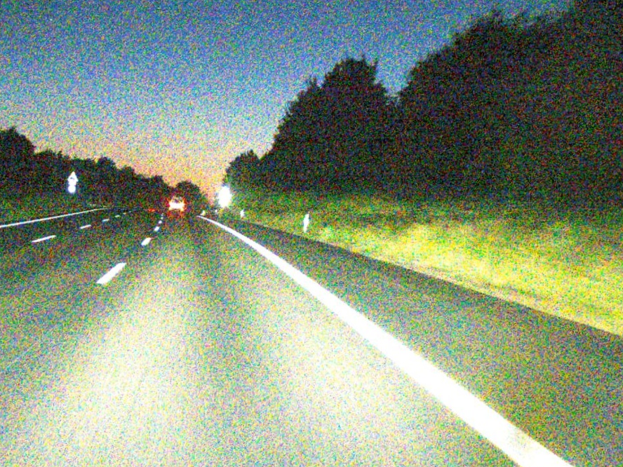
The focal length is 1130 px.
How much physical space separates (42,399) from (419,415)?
9.35ft

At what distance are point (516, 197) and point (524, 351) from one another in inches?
736

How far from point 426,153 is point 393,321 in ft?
104

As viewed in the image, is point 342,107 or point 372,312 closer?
point 372,312

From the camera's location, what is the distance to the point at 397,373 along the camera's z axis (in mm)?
10257

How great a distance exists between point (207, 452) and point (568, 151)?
20.5 meters

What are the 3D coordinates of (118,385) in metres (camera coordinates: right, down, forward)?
(-1.61, 1.21, 9.42)

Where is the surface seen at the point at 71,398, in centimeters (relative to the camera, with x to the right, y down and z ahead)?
(-184, 121, 860)

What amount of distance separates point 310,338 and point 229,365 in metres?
2.40

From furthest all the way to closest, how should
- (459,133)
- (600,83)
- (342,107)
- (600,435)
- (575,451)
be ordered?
(342,107), (459,133), (600,83), (600,435), (575,451)

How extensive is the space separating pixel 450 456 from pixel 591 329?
302 inches

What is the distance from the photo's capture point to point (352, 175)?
251 ft

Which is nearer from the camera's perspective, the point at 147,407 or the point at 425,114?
the point at 147,407

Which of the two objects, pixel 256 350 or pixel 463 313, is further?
pixel 463 313

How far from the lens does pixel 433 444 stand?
7.40 metres

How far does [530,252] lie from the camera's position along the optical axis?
21.6 meters

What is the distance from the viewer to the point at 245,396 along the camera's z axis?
8905 millimetres

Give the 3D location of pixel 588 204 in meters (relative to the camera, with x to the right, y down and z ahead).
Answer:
(5.88, -0.60, 24.58)

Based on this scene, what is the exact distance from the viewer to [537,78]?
3536 centimetres

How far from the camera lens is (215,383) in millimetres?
9494

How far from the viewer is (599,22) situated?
31549mm

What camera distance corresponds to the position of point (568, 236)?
75.1 feet

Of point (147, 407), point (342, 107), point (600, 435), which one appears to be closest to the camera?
point (600, 435)
